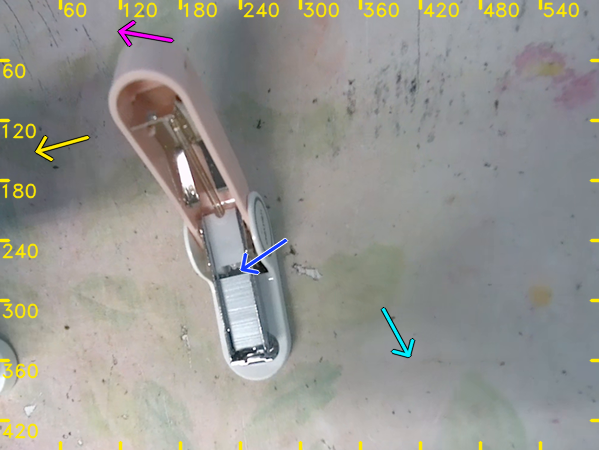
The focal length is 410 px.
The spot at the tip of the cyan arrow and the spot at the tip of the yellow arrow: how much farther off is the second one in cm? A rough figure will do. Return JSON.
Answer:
{"answer_cm": 4}
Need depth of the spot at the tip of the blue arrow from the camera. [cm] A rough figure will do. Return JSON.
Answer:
{"answer_cm": 15}
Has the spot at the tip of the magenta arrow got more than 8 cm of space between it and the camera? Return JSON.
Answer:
{"answer": true}
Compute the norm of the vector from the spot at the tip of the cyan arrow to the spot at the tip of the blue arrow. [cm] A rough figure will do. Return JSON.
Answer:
{"answer_cm": 7}
